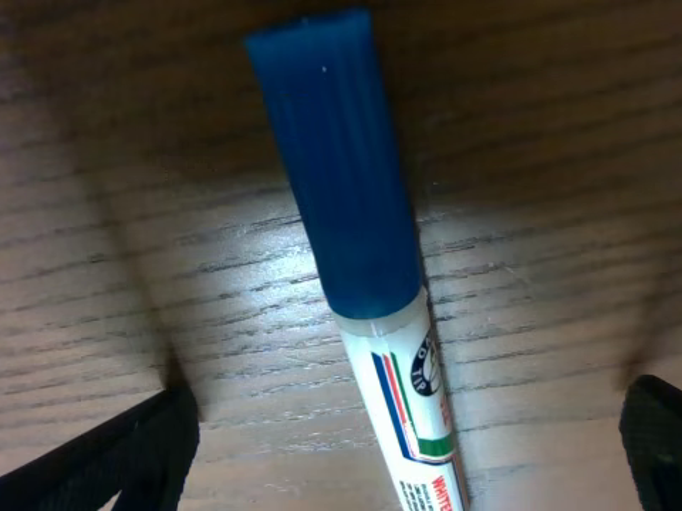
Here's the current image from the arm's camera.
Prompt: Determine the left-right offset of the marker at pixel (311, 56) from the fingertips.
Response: I'd say 9 mm left.

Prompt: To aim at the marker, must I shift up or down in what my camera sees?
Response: Up, as the camera sees it.

